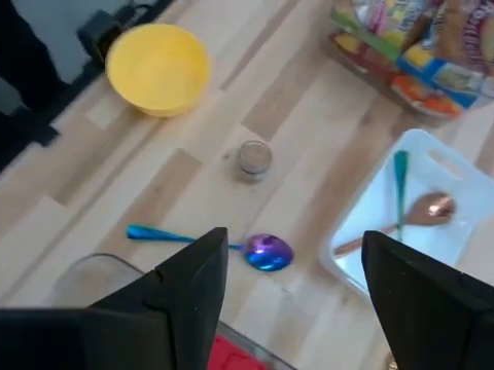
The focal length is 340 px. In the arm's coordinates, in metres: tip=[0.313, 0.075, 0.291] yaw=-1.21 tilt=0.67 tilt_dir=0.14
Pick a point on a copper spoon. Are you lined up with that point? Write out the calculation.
Copper spoon: pixel (431, 212)
Spot straight below the gripper: (231, 276)
Gap right in the picture ≈ 0.253 m
Gap up in the picture ≈ 0.082 m
Picture right, in the arm's axes = (cos(yaw), sin(yaw)) = (cos(-1.21), sin(-1.21)) = (0.353, -0.936)
Picture up, in the arm's axes = (-sin(yaw), cos(yaw)) = (0.936, 0.353)
Move = gap right · picture right + gap up · picture up = 0.253 · (0.353, -0.936) + 0.082 · (0.936, 0.353) = (0.166, -0.208) m
New position = tip + move = (0.313, 0.075) + (0.166, -0.208) = (0.479, -0.133) m
Distance to move = √(0.166² + (-0.208)²) = 0.266 m
Lined up (within 0.02 m)? 0.266 ≥ 0.02, so no
